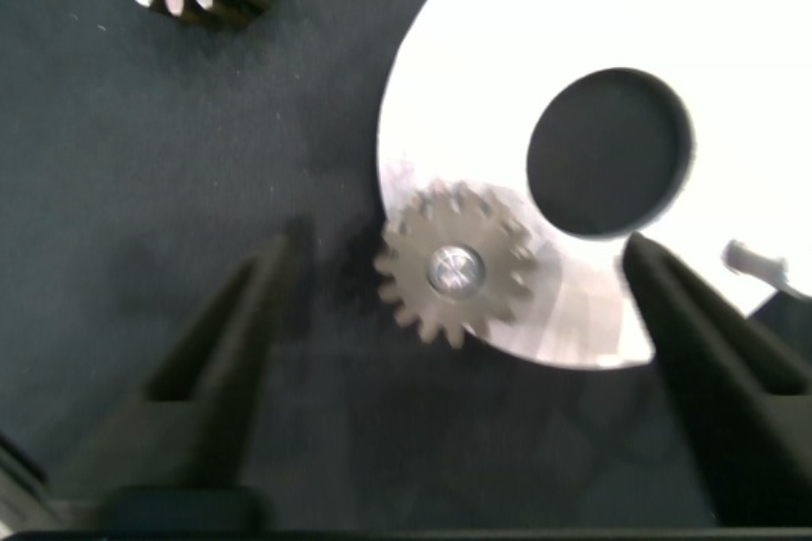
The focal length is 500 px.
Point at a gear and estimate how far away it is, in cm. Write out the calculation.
Pixel: (457, 260)
Endpoints: (400, 301), (517, 223)
Size in pixels = √((517 − 400)² + (301 − 223)²) = 141 px
Real size ≈ 3.6 cm
Distance from the camera = focal length × real size ÷ size in pixels = 500 × 3.6 ÷ 141 = 12.8 cm
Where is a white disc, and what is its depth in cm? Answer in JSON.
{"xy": [750, 55], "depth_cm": 13.7}
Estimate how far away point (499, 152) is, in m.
0.15
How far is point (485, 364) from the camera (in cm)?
17.5
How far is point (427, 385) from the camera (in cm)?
17.8
